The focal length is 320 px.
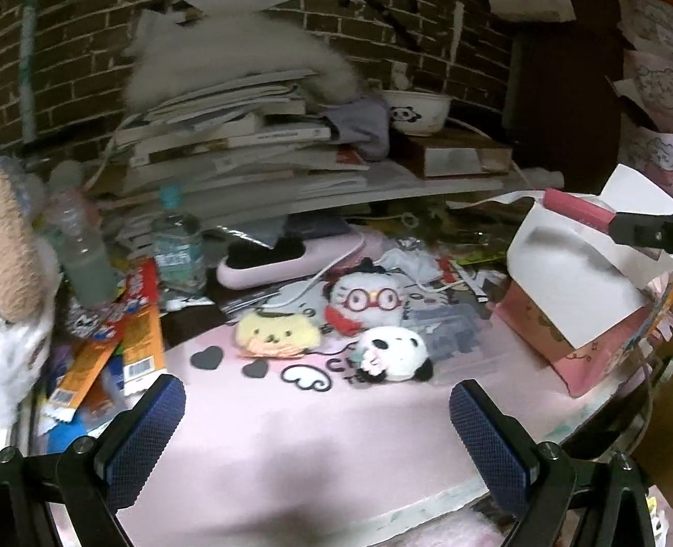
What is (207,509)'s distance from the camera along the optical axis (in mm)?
139

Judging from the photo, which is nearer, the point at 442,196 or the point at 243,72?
the point at 243,72

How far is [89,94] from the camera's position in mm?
419

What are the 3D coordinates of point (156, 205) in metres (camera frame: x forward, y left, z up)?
(0.313, 0.202, 0.079)

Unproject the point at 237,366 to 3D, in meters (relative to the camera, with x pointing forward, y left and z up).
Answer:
(0.236, 0.078, -0.074)

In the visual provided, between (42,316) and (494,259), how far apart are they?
487 millimetres

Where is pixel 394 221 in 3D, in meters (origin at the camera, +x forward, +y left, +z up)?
(0.463, -0.086, 0.078)

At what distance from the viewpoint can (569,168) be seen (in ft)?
1.855

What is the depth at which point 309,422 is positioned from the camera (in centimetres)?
20.3

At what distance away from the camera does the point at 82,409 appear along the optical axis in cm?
16.4

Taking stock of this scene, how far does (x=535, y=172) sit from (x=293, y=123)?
45.8 cm

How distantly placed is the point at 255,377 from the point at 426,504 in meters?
0.156

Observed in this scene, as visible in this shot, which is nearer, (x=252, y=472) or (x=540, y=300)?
(x=252, y=472)

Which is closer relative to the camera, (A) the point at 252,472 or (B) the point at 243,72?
(A) the point at 252,472

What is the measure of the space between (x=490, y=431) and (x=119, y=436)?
105mm

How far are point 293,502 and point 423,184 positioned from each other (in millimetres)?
367

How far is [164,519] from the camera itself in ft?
0.409

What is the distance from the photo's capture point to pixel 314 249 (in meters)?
0.342

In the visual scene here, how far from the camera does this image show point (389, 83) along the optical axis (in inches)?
24.58

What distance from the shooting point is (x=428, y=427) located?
0.678ft

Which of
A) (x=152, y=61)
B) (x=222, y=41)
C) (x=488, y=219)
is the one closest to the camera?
(x=152, y=61)

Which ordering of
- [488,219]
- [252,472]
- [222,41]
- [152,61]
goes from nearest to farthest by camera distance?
1. [252,472]
2. [152,61]
3. [222,41]
4. [488,219]

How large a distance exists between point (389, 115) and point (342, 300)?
29.1 centimetres
